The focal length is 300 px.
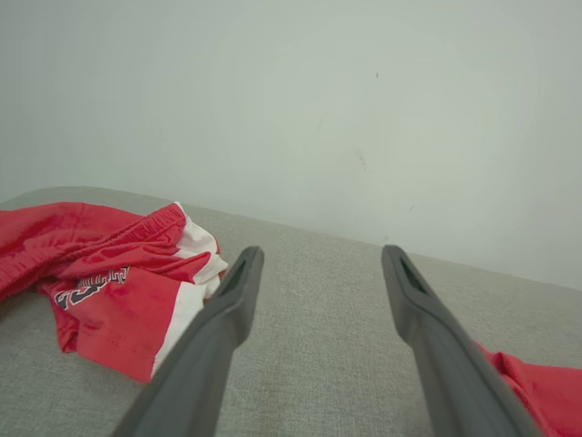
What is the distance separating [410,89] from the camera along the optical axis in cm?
57.5

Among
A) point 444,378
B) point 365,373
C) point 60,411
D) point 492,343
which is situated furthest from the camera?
point 492,343

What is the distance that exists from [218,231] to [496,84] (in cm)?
61.4

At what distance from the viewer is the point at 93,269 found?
0.703 ft

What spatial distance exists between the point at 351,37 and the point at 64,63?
21.81 inches

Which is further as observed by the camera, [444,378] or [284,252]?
[284,252]

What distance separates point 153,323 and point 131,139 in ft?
1.856

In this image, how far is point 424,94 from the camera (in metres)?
0.579

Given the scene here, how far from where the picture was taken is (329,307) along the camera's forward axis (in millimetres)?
285

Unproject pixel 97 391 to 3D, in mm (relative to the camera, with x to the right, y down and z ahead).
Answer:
(-117, 104, 186)

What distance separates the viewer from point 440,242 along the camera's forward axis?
742 mm

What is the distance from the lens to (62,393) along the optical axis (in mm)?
182

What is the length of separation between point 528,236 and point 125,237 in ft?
2.916

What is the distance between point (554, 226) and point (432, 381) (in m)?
0.913

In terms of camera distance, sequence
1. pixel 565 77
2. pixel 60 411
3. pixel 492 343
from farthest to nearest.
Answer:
pixel 565 77 > pixel 492 343 > pixel 60 411

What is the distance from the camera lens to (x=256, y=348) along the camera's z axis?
0.757 ft

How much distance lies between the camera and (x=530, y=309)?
355 mm

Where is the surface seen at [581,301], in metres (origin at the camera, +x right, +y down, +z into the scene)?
(0.458, 0.132, 0.424)

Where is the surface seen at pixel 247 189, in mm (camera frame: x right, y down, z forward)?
(-99, -67, 689)

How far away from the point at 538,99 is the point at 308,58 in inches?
19.28

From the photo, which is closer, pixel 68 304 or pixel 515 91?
pixel 68 304

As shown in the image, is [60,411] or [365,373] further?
[365,373]

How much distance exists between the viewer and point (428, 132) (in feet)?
2.010
